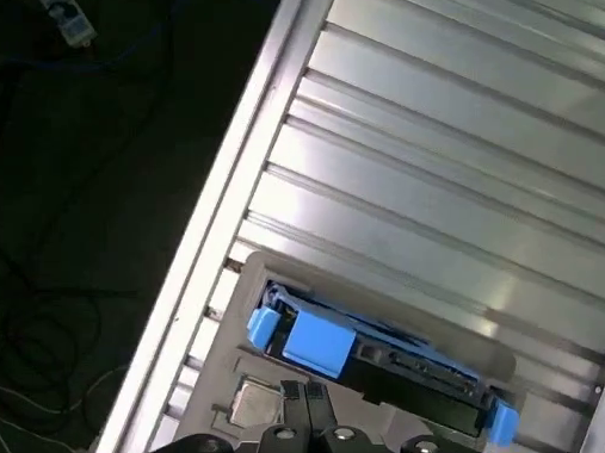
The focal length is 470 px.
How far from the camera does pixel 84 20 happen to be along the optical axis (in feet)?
3.76

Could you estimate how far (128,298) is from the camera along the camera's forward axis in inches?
45.43

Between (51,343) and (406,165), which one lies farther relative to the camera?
(51,343)

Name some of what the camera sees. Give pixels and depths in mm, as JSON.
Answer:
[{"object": "grey holder plate", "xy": [247, 404], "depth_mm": 336}, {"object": "disk", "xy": [396, 372], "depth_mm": 208}, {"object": "ribbed aluminium table", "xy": [462, 142], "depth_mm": 374}]

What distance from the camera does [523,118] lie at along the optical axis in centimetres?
37.8

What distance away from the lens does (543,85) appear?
0.38 metres

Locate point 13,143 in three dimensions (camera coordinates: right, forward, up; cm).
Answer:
(-72.8, 113.2, 20.9)

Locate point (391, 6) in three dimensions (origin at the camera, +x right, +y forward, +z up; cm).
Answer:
(7.0, 37.2, 17.3)

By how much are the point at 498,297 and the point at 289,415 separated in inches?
11.22

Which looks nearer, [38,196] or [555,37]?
[555,37]

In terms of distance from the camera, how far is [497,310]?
0.37 m

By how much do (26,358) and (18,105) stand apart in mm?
638

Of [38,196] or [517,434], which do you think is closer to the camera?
[517,434]

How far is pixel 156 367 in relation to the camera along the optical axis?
0.35 meters

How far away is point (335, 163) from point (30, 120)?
107.3cm

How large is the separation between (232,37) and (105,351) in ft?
2.82

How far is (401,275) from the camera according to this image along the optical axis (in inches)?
14.48

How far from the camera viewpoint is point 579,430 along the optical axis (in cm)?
37.3
